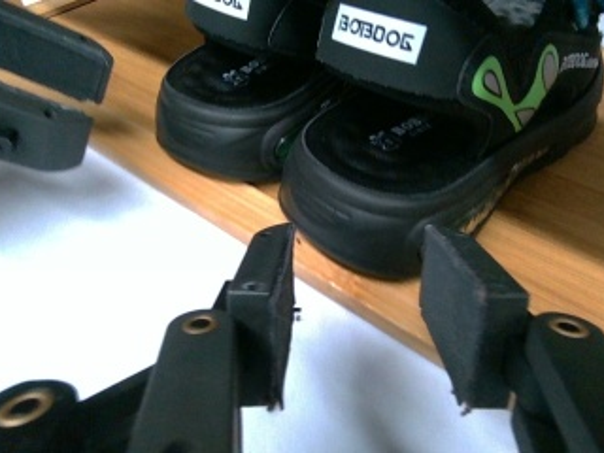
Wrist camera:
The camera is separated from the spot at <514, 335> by 0.070 m.
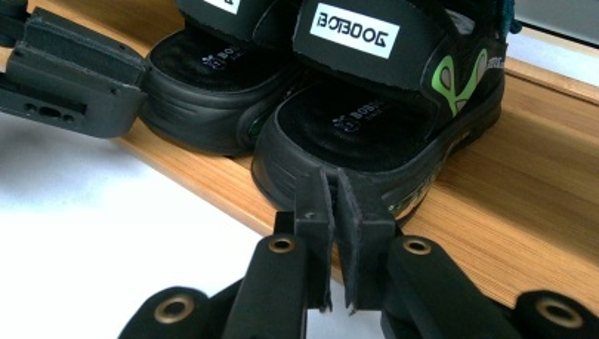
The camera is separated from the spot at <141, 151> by 0.150 m.
